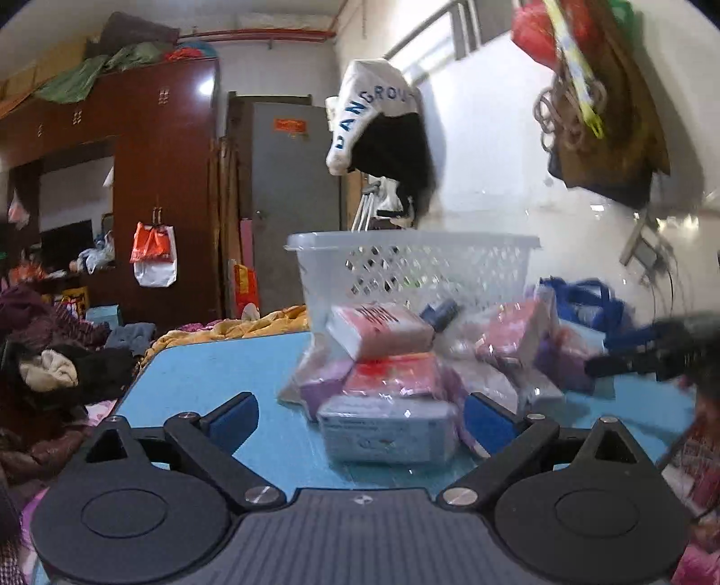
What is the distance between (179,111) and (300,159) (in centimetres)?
107.4

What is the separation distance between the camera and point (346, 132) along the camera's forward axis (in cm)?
116.7

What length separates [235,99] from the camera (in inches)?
90.72

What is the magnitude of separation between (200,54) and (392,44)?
1481 millimetres

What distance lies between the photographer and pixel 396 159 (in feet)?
4.332

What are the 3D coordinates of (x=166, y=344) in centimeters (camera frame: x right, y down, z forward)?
(-71.5, 8.9, 108.5)

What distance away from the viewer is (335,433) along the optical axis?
0.554 feet

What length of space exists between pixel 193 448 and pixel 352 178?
2.796m

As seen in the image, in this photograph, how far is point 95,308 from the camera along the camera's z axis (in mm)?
1907

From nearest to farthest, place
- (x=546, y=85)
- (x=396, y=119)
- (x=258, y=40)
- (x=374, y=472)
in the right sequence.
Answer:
(x=374, y=472) → (x=546, y=85) → (x=396, y=119) → (x=258, y=40)

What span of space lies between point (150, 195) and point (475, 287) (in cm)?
240.8

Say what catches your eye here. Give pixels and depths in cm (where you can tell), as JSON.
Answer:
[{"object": "dark wardrobe", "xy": [162, 180], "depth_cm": 191.0}, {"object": "pale blue-grey wrapped box", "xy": [387, 434]}, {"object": "white perforated basket", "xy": [414, 269], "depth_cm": 29.7}, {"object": "blue table", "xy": [202, 382], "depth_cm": 30.2}]

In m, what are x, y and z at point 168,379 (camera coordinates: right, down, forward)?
(-0.201, 0.061, 0.305)

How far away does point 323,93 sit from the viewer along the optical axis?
251.7cm

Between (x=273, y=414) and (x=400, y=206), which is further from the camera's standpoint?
(x=400, y=206)

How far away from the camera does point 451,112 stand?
3.774ft

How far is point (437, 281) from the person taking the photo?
0.307 metres

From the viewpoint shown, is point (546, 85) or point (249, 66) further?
point (249, 66)
